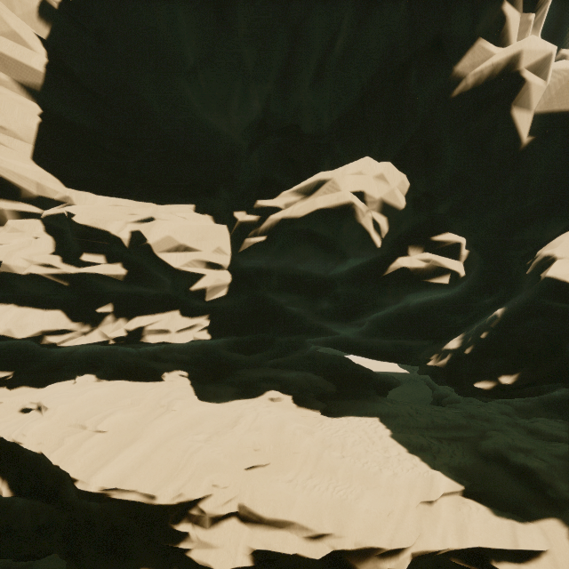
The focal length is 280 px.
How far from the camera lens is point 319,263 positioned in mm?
12648

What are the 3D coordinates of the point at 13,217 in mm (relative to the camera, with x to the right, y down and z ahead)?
(-11694, -2899, 12289)

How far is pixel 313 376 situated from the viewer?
16328mm

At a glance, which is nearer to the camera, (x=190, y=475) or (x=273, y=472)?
(x=190, y=475)

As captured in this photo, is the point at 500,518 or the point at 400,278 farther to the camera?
the point at 400,278

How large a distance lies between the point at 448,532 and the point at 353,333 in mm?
10754

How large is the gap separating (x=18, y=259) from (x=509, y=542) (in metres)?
18.2

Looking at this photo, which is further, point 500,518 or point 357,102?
point 357,102

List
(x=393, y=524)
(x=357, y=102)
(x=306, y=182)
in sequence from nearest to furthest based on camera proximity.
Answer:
(x=393, y=524) → (x=306, y=182) → (x=357, y=102)

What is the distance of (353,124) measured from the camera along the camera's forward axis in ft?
40.9

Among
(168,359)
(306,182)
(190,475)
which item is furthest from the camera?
(168,359)

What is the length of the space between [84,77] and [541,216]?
72.1 ft

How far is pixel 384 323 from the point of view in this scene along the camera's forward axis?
1539 centimetres

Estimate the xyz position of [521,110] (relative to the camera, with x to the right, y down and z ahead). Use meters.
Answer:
(8.41, -6.17, 10.10)

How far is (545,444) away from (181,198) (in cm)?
1863

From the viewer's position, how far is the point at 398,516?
25.9ft

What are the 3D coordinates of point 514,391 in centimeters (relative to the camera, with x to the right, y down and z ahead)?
(769, 359, 952)

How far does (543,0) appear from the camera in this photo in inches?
411

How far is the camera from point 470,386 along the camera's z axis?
1070 cm

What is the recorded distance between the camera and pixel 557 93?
32.9ft

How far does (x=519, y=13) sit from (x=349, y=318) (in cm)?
1331

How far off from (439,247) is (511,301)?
3359 mm

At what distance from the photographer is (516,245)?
496 inches
